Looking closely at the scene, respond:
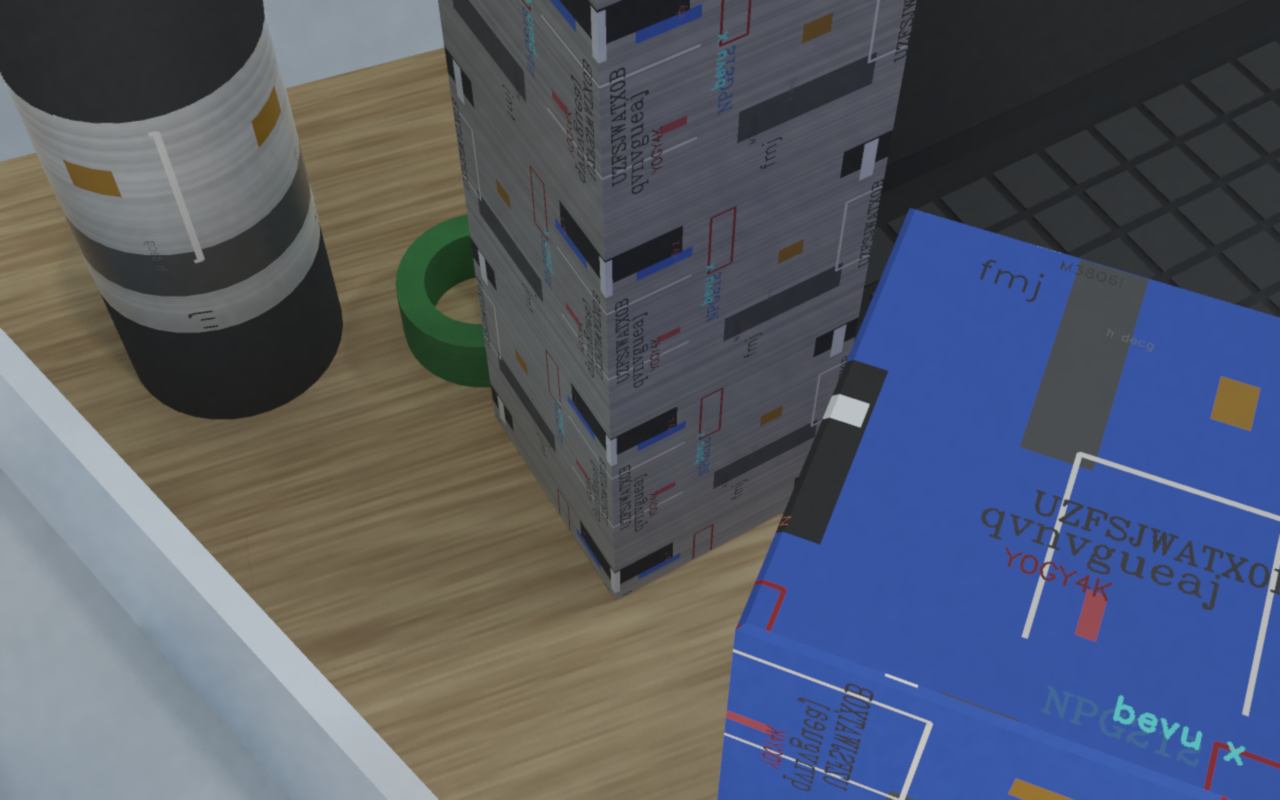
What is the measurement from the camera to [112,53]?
328 mm

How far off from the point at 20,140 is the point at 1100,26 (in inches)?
46.17

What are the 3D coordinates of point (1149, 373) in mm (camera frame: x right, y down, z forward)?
(57, -3, 179)

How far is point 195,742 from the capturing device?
38.3cm

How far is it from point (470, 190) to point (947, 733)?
224 mm

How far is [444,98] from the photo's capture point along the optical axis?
1.668ft

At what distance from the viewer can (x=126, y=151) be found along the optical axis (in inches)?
13.83

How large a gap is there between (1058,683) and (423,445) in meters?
0.29

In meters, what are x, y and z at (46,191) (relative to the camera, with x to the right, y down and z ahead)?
(-0.181, -0.063, 0.486)

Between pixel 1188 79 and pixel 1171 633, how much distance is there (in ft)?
1.23

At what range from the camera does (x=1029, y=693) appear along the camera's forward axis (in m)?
0.16

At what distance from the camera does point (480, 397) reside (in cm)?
44.3

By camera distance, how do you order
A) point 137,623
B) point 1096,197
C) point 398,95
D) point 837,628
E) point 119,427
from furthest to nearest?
1. point 398,95
2. point 1096,197
3. point 119,427
4. point 137,623
5. point 837,628

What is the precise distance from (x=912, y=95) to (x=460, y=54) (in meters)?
0.18

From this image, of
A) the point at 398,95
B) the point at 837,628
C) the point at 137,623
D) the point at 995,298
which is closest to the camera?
the point at 837,628

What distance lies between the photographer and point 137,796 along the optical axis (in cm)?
37.5

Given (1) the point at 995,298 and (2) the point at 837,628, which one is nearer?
(2) the point at 837,628

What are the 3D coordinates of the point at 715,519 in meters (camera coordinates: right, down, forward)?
(0.019, 0.030, 0.403)

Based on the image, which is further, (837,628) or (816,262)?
(816,262)

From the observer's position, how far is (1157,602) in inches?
6.41

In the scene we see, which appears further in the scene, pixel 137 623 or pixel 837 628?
pixel 137 623

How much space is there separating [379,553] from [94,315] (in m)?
0.12

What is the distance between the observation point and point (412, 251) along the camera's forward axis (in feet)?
1.47
